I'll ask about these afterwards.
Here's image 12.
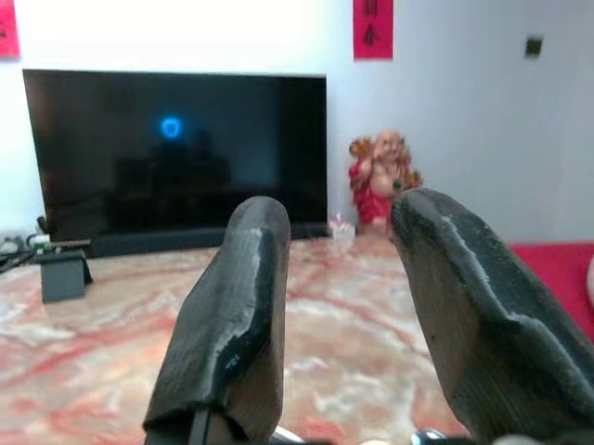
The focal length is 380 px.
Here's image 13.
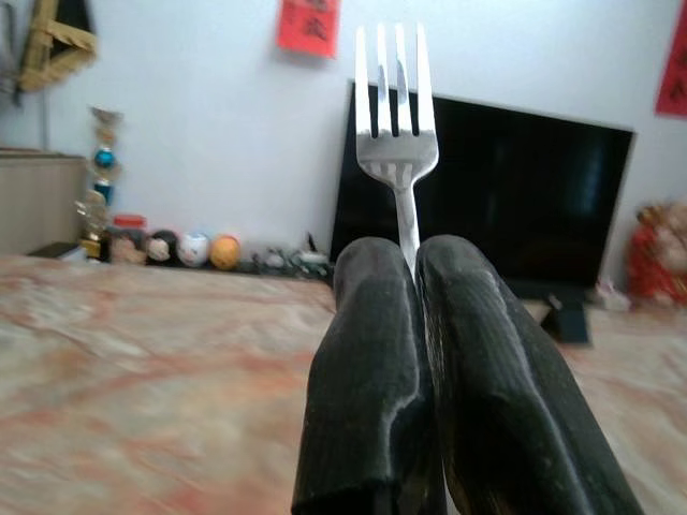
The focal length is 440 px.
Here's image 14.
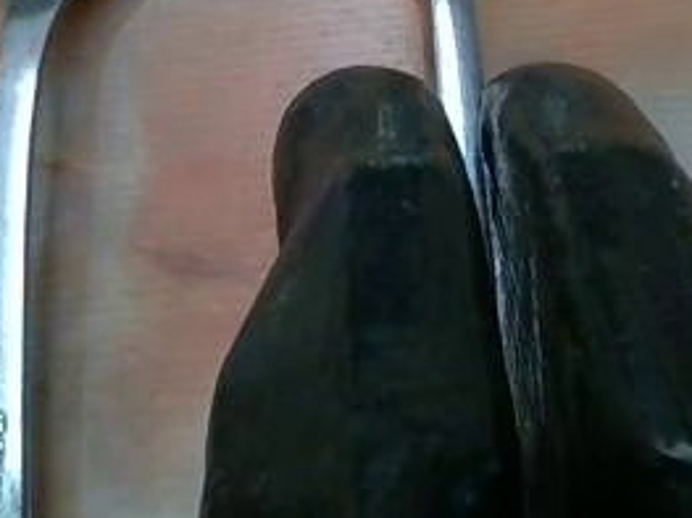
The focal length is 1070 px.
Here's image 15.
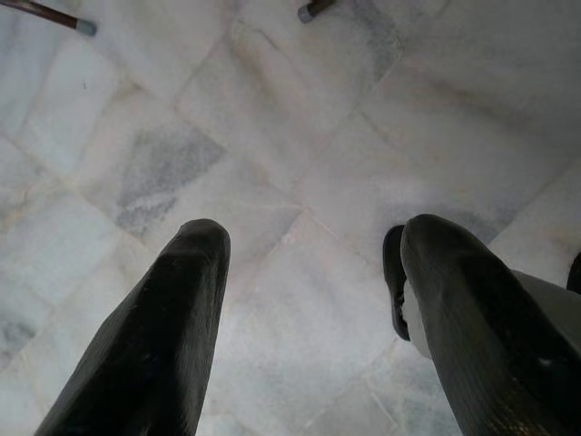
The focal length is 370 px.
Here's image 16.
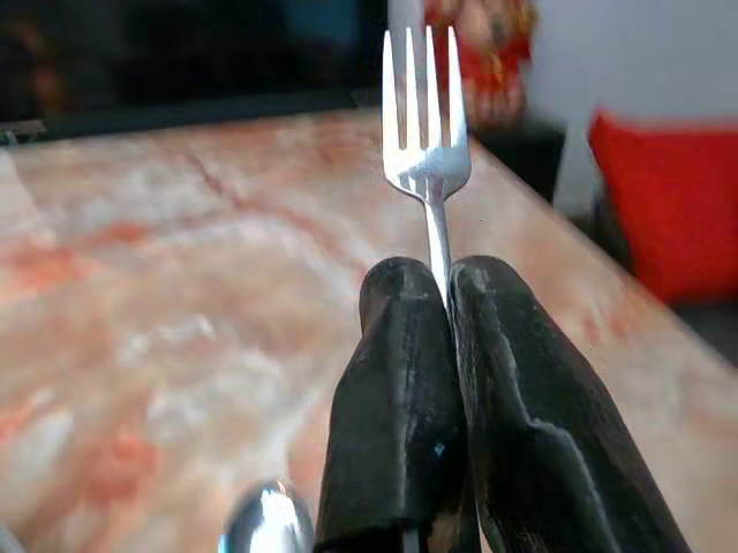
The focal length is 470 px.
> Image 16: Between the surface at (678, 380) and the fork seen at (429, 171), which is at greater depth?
surface at (678, 380)
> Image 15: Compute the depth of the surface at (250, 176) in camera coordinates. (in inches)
26.6
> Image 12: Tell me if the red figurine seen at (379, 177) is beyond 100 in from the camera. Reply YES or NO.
NO
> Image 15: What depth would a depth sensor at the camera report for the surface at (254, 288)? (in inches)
26.8
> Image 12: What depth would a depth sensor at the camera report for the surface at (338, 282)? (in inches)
27.4
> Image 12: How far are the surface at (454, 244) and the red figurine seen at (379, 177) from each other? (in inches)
62.1
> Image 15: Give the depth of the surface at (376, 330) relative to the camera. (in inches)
25.3
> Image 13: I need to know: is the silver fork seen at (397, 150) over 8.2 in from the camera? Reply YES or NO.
NO
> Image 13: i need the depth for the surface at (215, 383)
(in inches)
19.6
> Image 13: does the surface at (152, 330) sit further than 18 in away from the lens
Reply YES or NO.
YES
